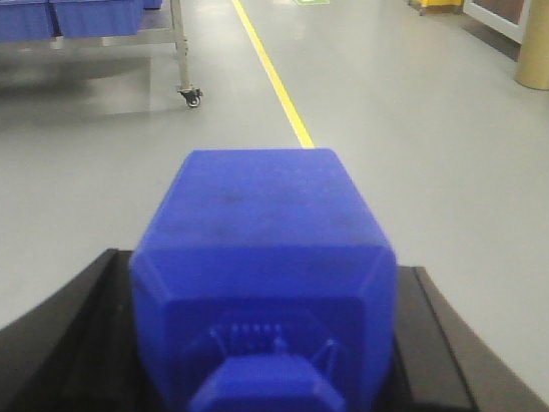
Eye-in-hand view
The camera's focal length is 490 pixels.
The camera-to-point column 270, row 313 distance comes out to 0.08 m.
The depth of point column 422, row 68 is 2.65 m.
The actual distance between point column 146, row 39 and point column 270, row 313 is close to 2.20 m.
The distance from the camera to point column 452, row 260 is 1.54 m.
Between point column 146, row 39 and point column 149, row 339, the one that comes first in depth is point column 149, row 339.
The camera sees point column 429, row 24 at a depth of 3.19 m.
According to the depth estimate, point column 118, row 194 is 1.76 m from the camera.
